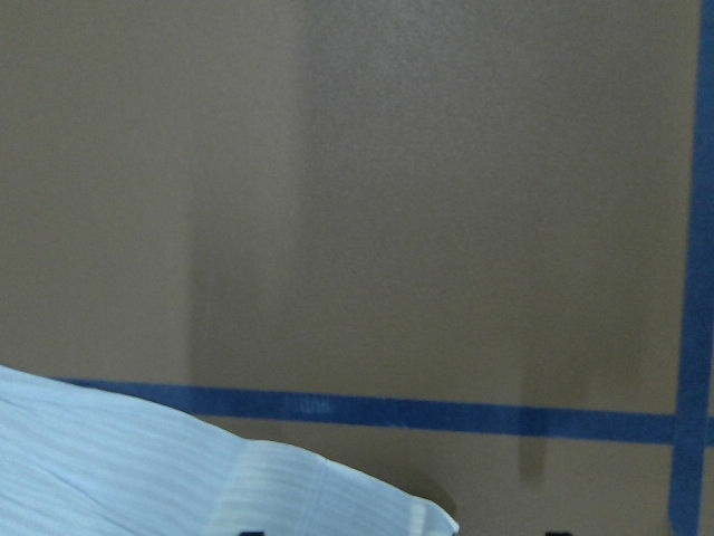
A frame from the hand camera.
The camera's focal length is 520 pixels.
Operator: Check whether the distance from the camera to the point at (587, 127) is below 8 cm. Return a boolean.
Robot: false
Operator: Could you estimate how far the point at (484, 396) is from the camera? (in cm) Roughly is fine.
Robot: The point at (484, 396) sits about 17 cm away.
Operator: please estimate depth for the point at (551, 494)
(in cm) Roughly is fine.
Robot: Looks like 17 cm.
